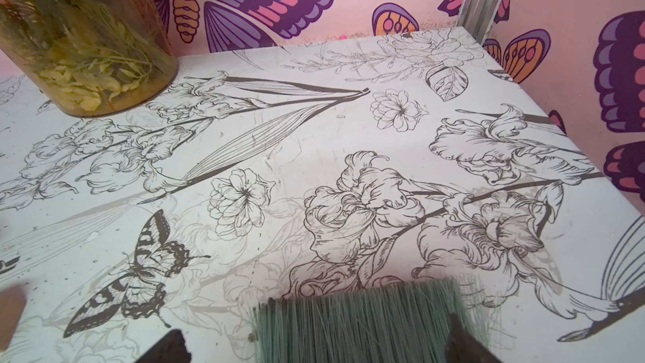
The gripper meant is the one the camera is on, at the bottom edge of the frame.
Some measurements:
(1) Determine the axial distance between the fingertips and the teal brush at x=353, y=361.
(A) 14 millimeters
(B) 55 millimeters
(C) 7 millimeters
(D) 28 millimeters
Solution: D
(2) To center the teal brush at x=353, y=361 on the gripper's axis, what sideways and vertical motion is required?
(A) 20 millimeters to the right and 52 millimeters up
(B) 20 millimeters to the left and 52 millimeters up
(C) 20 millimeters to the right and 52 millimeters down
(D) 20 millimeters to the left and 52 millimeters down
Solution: C
